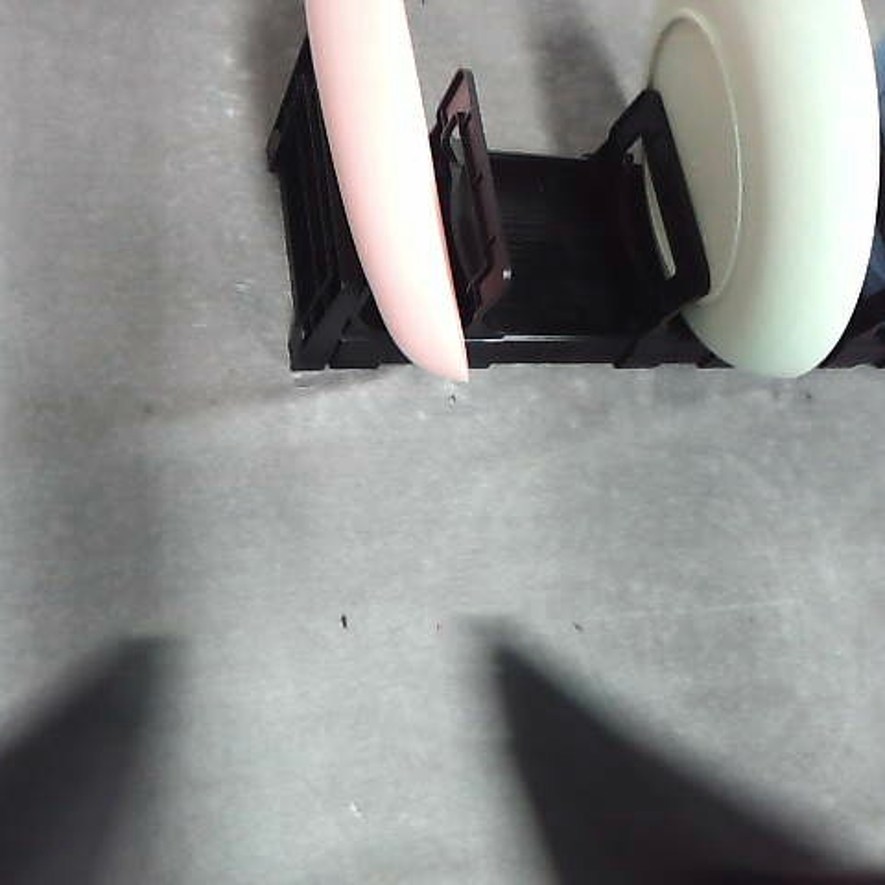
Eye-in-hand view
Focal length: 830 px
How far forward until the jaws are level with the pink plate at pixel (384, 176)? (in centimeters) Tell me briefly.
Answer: 15.4 centimeters forward.
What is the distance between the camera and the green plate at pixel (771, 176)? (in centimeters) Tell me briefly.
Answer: Approximately 29.4 centimeters.
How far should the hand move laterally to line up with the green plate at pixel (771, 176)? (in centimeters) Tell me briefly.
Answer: Looks like 15.5 centimeters right.
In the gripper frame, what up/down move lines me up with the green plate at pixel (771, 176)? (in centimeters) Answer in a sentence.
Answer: Go 5.6 centimeters up.
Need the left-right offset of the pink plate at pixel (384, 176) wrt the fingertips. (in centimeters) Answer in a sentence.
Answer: It's 1.7 centimeters right.
